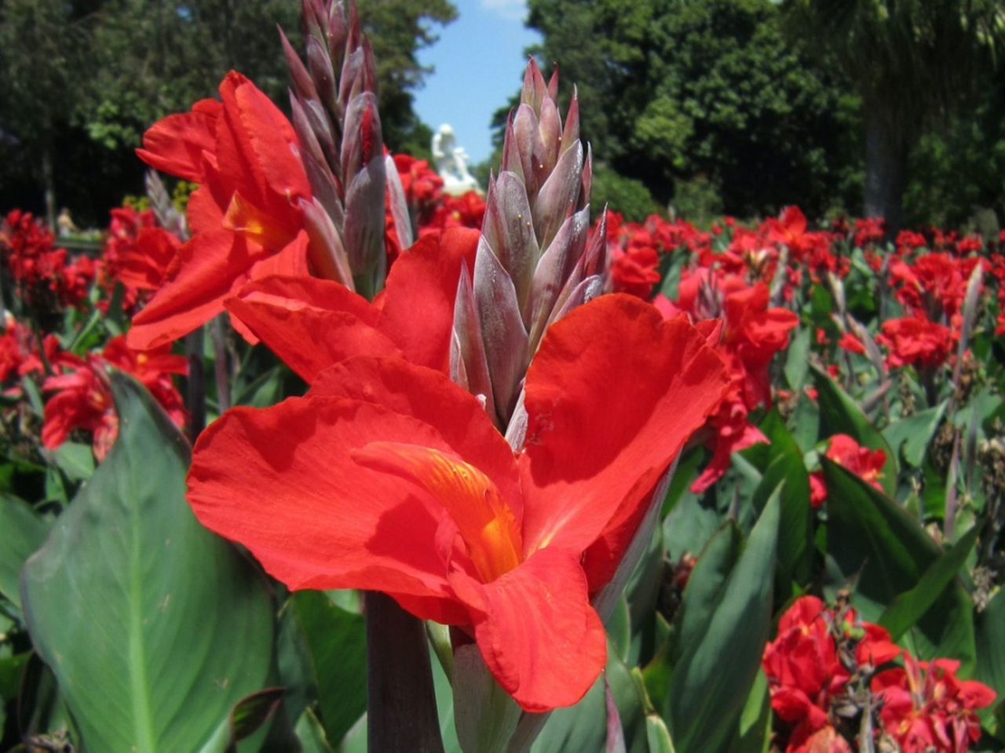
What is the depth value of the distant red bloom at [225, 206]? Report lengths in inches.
roughly 20 in
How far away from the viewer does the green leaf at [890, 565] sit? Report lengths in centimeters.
roughly 86 cm
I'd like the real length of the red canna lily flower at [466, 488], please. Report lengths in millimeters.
roughly 124 mm
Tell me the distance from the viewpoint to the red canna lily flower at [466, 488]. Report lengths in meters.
roughly 0.33 m
